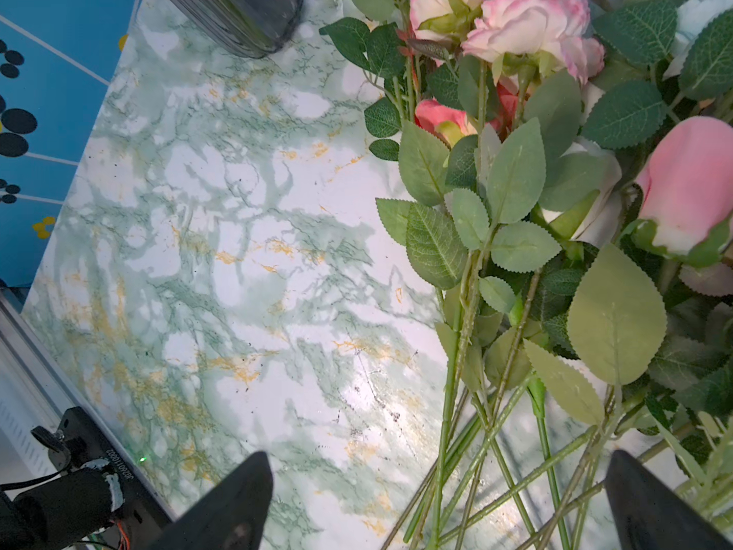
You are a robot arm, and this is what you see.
### What's the length of the vector from pixel (351, 303) to pixel (165, 407)? (in inches) Tell me briefly.
A string stretched from pixel (351, 303) to pixel (165, 407) would measure 9.4 in.

### Kindly provide the distance between pixel (247, 169) and pixel (208, 140). (in inches) Tell me briefly.
In the real scene, pixel (247, 169) and pixel (208, 140) are separated by 2.4 in, point to point.

### Between pixel (247, 169) and pixel (558, 286), which is nearer the lens? Tell me briefly.
Of pixel (558, 286) and pixel (247, 169), nearest the camera position is pixel (558, 286).

### distance from camera to pixel (351, 303)? (in inches) Tell me briefly.
The depth of pixel (351, 303) is 12.0 in.

### i need the depth for pixel (208, 140)
(in inches) Tell me briefly.
Measured from the camera, pixel (208, 140) is 15.1 in away.

### what is distance of pixel (80, 3) to the camera
(in inches) Tell me briefly.
The distance from the camera to pixel (80, 3) is 18.0 in.

### Give me the range from the camera to pixel (363, 443). (in inches) Tell me briefly.
Pixel (363, 443) is at a depth of 11.6 in.

